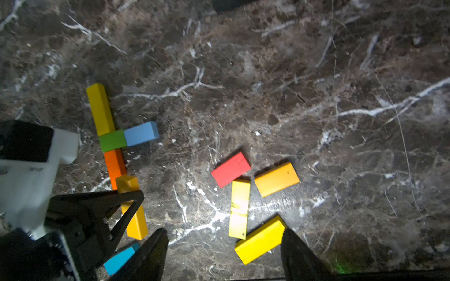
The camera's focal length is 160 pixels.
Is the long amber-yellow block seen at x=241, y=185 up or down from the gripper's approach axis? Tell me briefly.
Move down.
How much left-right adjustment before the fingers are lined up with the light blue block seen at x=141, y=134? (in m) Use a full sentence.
The side offset from the fingertips to the light blue block seen at x=141, y=134 works out to 0.148 m to the left.
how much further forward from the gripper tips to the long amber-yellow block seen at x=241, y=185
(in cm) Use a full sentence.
For the fingertips to be even with the long amber-yellow block seen at x=241, y=185, the arm must advance 13.6 cm.
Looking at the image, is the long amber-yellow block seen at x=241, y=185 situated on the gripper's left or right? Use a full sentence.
Relative to my fingers, the long amber-yellow block seen at x=241, y=185 is on my right.
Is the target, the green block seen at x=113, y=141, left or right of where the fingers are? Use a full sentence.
To bring the tool in line with the green block seen at x=113, y=141, nudge it left.
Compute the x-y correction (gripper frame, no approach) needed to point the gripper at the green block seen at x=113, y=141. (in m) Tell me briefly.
Go 0.210 m to the left and 0.042 m down.
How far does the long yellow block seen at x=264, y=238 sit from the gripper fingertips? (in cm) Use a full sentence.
The distance from the fingertips to the long yellow block seen at x=264, y=238 is 19.2 cm.
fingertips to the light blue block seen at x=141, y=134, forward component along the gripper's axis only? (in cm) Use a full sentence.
Looking down the gripper's axis, the fingertips are behind the light blue block seen at x=141, y=134 by 19.7 cm.
